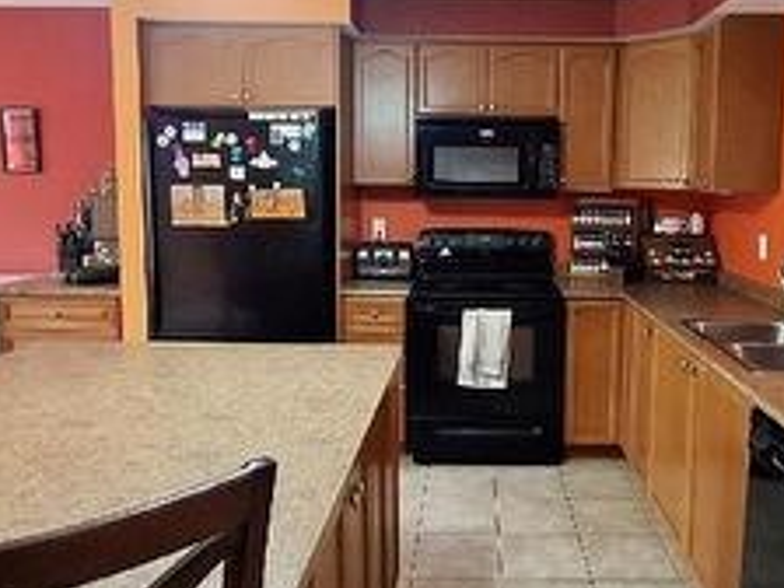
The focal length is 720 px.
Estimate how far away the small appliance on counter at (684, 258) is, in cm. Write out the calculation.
Edges: (640, 257), (719, 259)
Physical size: about 40.7 cm
Size in the image = sqrt((719 - 640)^2 + (259 - 257)^2) = 79 px
Distance from the camera = focal length * physical size / size in the image = 720 * 40.7 / 79 = 370.9 cm
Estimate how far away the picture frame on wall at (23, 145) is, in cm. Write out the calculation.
Edges: (19, 106), (20, 175)
Physical size: about 38.5 cm
Size in the image = sqrt((20 - 19)^2 + (175 - 106)^2) = 69 px
Distance from the camera = focal length * physical size / size in the image = 720 * 38.5 / 69 = 401.7 cm
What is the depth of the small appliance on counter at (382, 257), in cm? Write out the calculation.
Edges: (352, 260), (412, 260)
Physical size: about 32.1 cm
Size in the image = 412 - 352 = 60 px
Distance from the camera = focal length * physical size / size in the image = 720 * 32.1 / 60 = 385.2 cm
